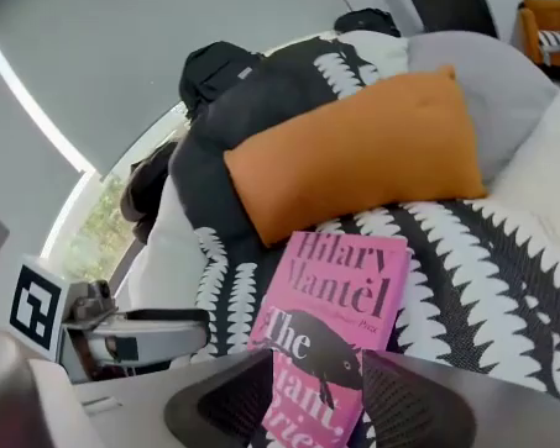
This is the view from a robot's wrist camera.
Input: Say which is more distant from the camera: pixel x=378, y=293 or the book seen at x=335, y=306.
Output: the book seen at x=335, y=306
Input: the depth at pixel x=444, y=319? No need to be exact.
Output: 10 centimetres
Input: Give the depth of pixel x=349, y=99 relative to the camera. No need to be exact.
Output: 21 centimetres
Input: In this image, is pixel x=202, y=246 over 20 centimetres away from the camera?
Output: yes
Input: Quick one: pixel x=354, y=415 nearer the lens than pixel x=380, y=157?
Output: yes
